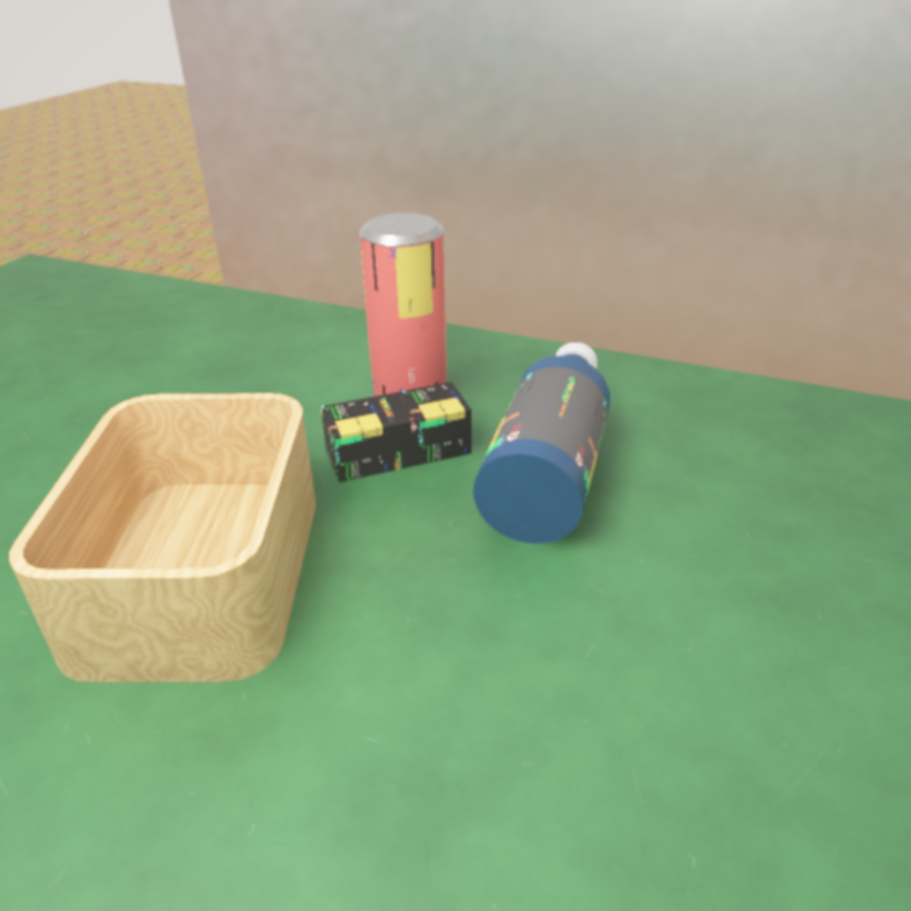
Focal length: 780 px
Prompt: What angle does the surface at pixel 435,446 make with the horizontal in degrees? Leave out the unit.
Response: 90

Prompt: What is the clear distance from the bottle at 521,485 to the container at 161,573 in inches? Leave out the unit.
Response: 3.7

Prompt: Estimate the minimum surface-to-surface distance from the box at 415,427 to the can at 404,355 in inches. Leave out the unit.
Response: 0.4

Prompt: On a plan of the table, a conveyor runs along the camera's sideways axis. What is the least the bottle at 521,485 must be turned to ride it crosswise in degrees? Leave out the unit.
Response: 17

